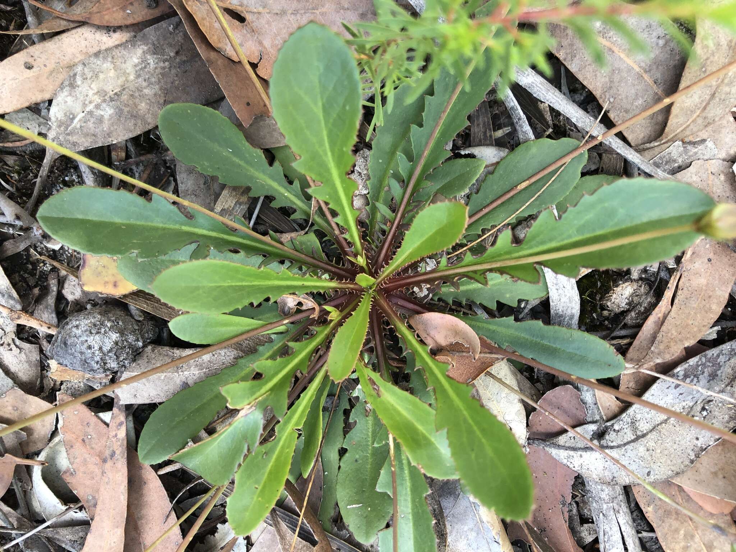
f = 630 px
Jaw opening for the lichen-covered rock near (101, 340)?
0.021 m
Jaw opening for the fallen eucalyptus leaf near (134, 87)?
A) 0.028 m
B) 0.059 m
C) 0.123 m
D) 0.013 m
A
The lichen-covered rock near (101, 340) length?
A) 0.035 m
B) 0.023 m
A
Measure how far the grey bark piece near (580, 118) and the fallen eucalyptus leaf near (134, 87) are from each other.
A) 0.265 m
B) 0.140 m
B
